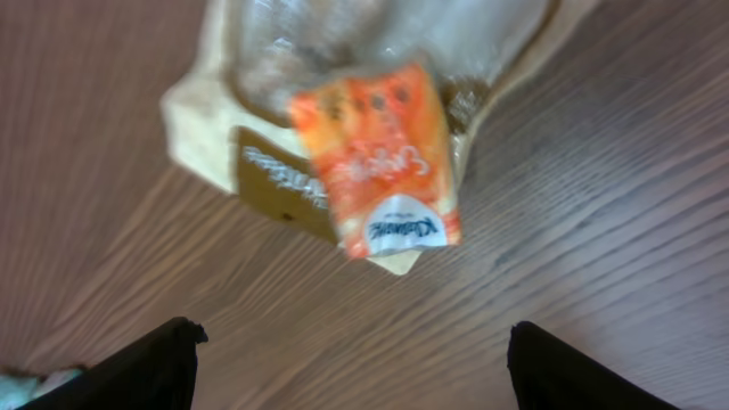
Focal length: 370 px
planar end effector move to the orange packet at (370, 125): 0.3 centimeters to the right / 4.1 centimeters up
forward reach from fingertips to the orange packet at (370, 125): 6.0 centimeters
